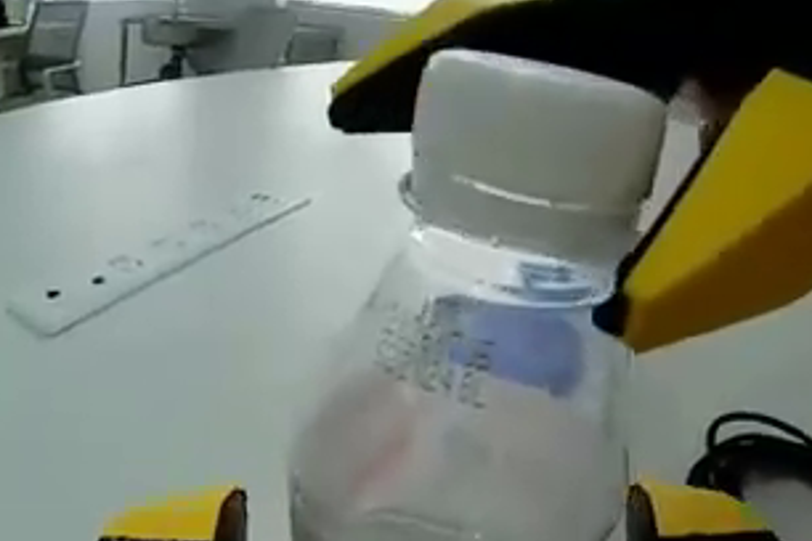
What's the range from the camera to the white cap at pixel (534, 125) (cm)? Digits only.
5.9
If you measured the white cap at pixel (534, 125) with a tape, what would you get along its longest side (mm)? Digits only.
30
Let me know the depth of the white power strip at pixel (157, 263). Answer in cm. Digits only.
35.1
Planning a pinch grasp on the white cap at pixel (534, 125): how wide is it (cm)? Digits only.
2.1
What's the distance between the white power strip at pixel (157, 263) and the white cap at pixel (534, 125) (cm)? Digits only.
35.6
